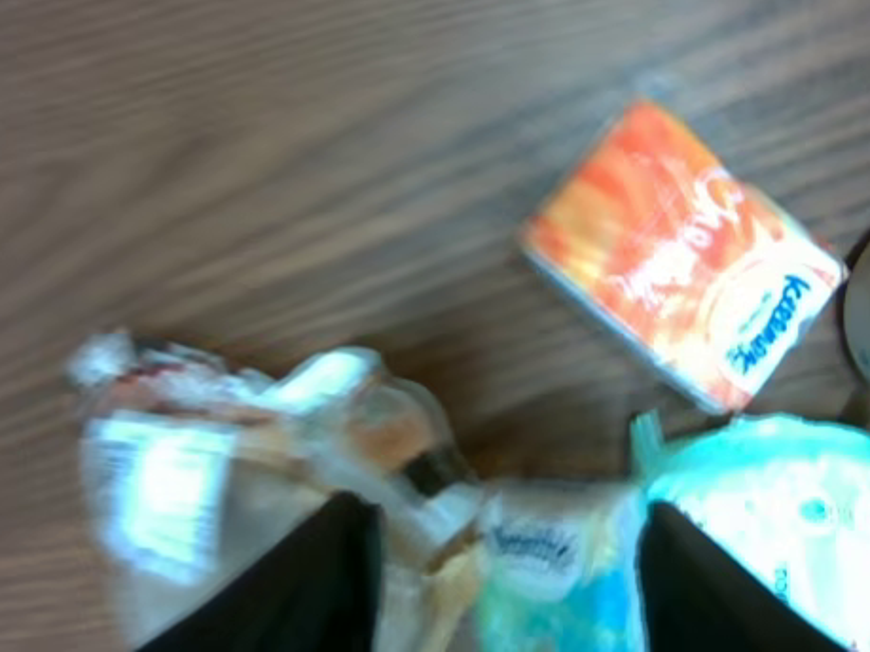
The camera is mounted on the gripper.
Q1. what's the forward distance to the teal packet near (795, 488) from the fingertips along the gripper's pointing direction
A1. 0.060 m.

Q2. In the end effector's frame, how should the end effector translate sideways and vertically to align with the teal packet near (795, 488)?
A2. 0.081 m to the right; 0.046 m down.

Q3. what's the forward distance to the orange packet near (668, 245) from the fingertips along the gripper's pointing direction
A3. 0.080 m.

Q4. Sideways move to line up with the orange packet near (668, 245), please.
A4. 0.043 m to the right.

